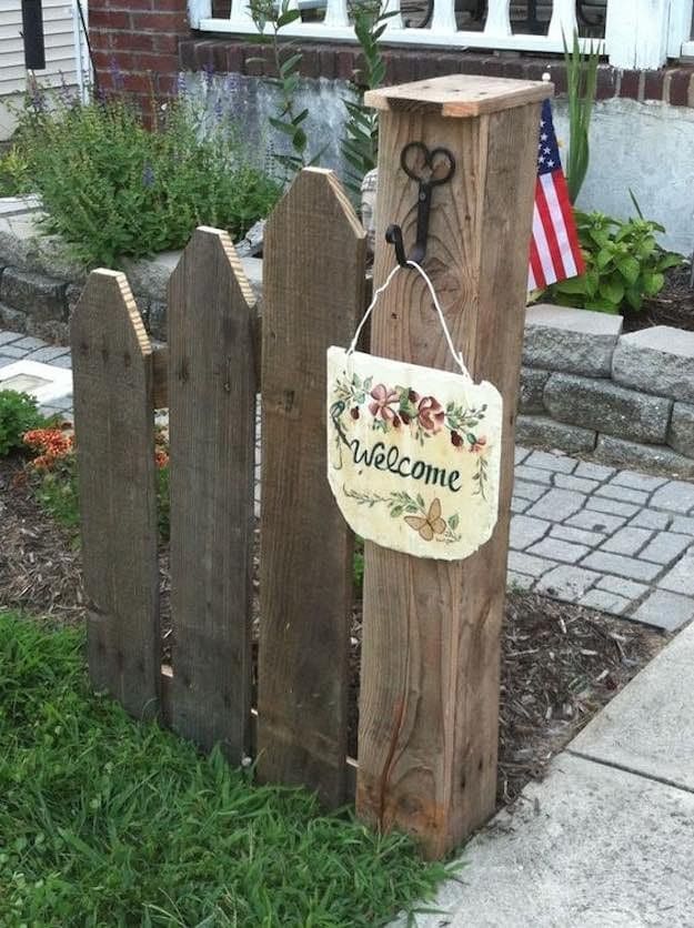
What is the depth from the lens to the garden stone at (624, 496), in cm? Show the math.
Edge pixels: (597, 490), (646, 500)
True span parallel to the image plane ≈ 17.6 cm
Span in the image = √((646 - 597)² + (500 - 490)²) = 50 px
Focal length ≈ 1340 px
Distance = focal length · true span / span in the image = 1340 · 17.6 / 50 = 471.7 cm
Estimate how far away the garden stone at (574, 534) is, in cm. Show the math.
Edge pixels: (550, 530), (603, 540)
True span parallel to the image plane ≈ 17.3 cm
Span in the image = √((603 - 550)² + (540 - 530)²) = 54 px
Distance = focal length · true span / span in the image = 1340 · 17.3 / 54 = 429.3 cm
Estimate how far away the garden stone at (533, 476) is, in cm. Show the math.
Edge pixels: (515, 472), (549, 477)
True span parallel to the image plane ≈ 12.9 cm
Span in the image = √((549 - 515)² + (477 - 472)²) = 34 px
Distance = focal length · true span / span in the image = 1340 · 12.9 / 34 = 508.4 cm
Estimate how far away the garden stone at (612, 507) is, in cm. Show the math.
Edge pixels: (587, 502), (636, 511)
True span parallel to the image plane ≈ 17.4 cm
Span in the image = √((636 - 587)² + (511 - 502)²) = 50 px
Distance = focal length · true span / span in the image = 1340 · 17.4 / 50 = 466.3 cm
